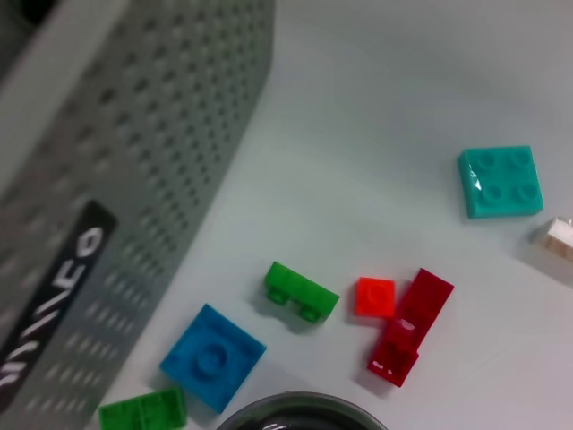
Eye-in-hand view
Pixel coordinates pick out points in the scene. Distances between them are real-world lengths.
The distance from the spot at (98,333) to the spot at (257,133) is 13.0 cm.
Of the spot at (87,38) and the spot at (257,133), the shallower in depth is the spot at (87,38).
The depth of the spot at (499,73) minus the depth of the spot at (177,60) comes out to 13.1 cm.
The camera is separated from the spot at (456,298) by 24.5 cm.
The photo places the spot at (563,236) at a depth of 24.0 cm.
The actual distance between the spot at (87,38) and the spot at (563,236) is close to 21.7 cm.
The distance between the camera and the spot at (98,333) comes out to 17.8 cm.
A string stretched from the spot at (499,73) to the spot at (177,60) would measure 19.4 cm.
